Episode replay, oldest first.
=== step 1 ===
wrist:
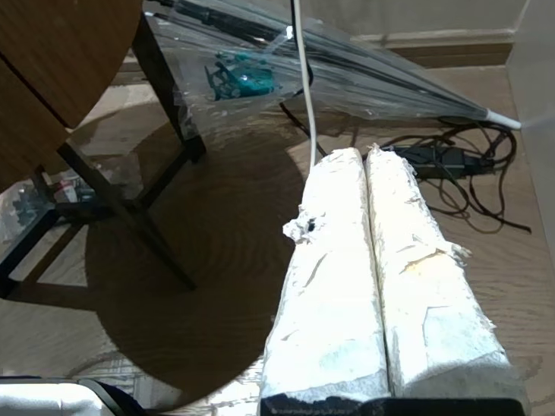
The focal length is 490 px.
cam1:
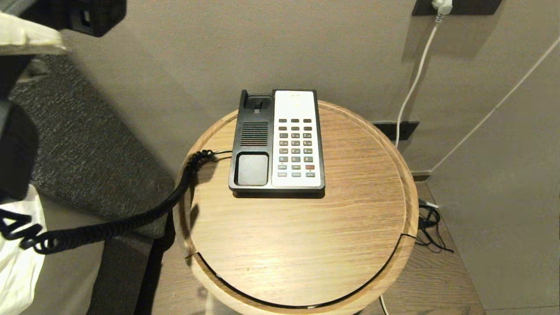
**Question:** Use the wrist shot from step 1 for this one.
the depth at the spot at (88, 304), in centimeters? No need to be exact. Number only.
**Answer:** 74

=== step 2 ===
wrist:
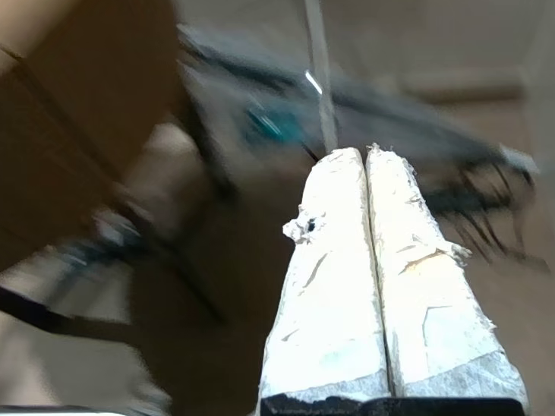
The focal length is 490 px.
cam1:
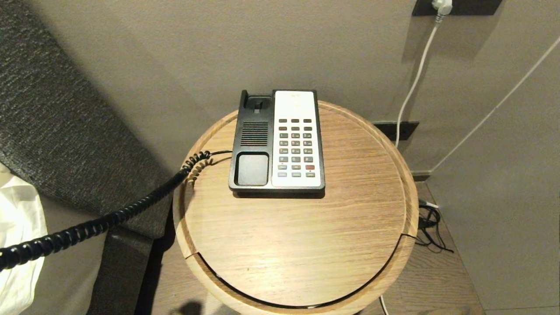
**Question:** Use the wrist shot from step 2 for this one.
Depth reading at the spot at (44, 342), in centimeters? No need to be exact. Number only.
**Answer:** 81

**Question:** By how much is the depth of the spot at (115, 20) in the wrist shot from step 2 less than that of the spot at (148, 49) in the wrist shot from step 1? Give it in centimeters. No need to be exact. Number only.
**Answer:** 28

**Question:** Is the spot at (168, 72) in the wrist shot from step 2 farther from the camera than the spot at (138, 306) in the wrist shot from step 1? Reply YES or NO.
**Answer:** NO.

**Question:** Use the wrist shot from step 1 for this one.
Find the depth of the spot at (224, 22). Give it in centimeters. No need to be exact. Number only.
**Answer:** 70

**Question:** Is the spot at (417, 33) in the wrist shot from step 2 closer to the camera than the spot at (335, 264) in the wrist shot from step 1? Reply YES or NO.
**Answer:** NO.

